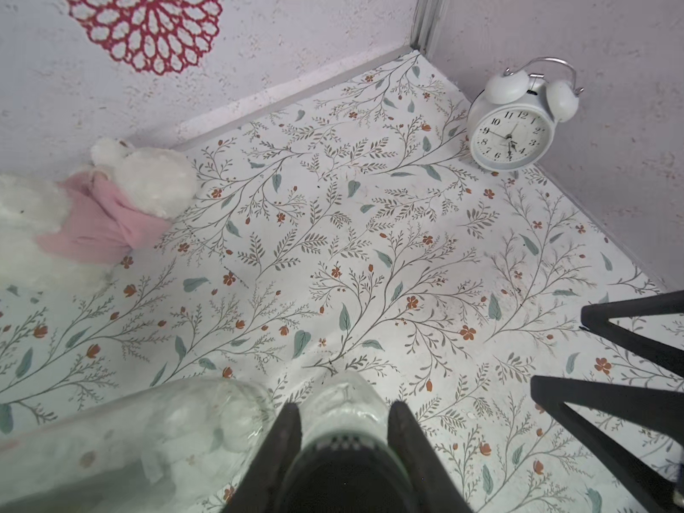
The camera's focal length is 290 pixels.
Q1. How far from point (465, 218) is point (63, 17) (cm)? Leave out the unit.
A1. 53

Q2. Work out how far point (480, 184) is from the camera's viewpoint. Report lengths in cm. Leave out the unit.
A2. 43

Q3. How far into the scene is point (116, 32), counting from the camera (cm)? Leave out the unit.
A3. 35

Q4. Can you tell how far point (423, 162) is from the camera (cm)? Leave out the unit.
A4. 45

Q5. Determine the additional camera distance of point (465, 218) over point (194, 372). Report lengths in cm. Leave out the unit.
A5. 7

